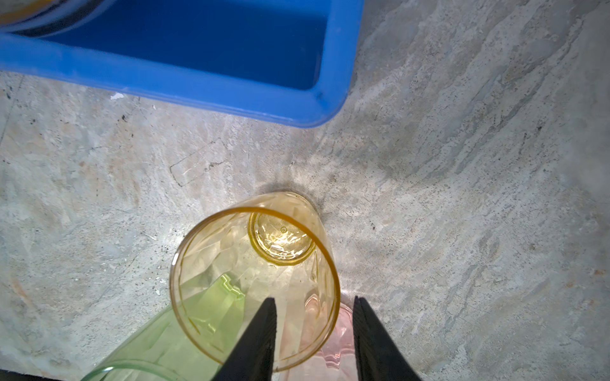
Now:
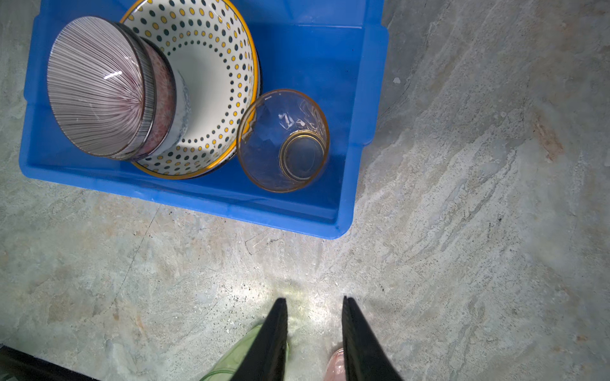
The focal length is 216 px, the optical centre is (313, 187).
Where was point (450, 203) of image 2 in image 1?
[478, 103]
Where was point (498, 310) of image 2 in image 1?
[514, 246]
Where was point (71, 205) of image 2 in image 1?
out of view
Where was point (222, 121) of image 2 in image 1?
out of view
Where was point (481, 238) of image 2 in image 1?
[511, 154]
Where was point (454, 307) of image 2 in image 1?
[462, 245]
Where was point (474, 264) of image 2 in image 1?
[495, 190]
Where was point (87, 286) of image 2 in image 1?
out of view
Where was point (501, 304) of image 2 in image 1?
[519, 239]
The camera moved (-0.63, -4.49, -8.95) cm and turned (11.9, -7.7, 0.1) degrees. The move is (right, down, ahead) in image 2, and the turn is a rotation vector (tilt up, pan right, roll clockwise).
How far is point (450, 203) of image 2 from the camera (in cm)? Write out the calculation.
Match in image 1: (478, 103)
Lens distortion: small
Without the rotation = (478, 103) rotated by (-11.9, 7.7, -0.1) degrees = (517, 144)
Parallax in x = 517 - 450 = 67 px
Pixels from centre = 517 - 313 = 204 px
Depth = (focal length * move right - pixels from centre * move ahead) / parallax = (216 * (-0.63) - 204 * (-8.95)) / 67 = (-136.08 - (-1825.8)) / 67 = 1689.72 / 67 = 25.2 cm
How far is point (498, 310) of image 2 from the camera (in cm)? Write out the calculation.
Match in image 1: (514, 246)
Lens distortion: small, but non-square pixels can throw off triangulation
Depth by eye ≈ 23.9 cm
